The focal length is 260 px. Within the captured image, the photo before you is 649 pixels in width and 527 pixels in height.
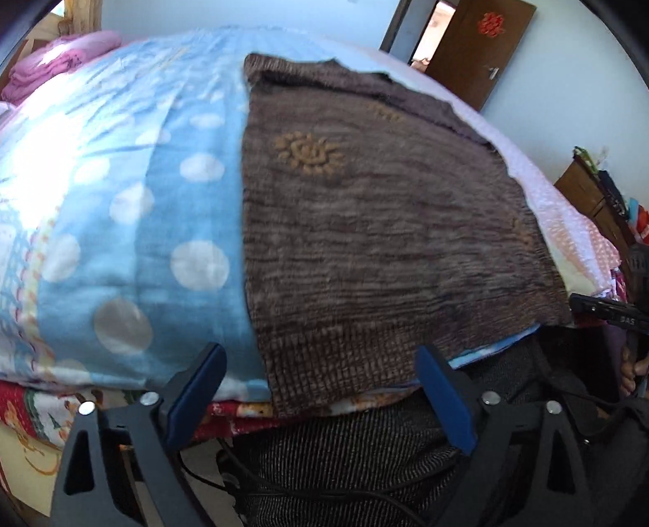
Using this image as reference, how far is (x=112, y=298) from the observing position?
0.090m

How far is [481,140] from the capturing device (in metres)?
0.361

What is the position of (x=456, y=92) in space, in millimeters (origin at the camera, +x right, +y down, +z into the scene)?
(1418, -1865, 1990)

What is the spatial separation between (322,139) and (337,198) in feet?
0.225

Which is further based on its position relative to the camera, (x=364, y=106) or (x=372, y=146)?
(x=364, y=106)

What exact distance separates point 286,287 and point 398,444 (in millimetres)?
122

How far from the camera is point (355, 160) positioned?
0.197 meters

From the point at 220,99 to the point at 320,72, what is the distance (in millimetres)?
202

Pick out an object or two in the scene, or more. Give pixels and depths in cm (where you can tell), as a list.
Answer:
- light blue bedspread (131, 193): 11.7 cm
- brown knitted sweater (369, 226): 17.0 cm
- dark wooden door (480, 47)
- folded pink blanket (64, 60)

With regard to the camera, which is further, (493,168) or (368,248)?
(493,168)

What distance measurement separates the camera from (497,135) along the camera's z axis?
1.801ft

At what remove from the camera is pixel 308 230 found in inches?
6.04

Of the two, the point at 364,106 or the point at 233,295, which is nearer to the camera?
the point at 233,295

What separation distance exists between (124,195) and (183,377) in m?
0.116

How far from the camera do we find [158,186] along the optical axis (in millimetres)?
128

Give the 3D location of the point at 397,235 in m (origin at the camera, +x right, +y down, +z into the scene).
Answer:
(0.052, -0.020, 0.175)

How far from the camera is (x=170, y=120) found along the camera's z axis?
0.544ft

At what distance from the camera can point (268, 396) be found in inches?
4.68
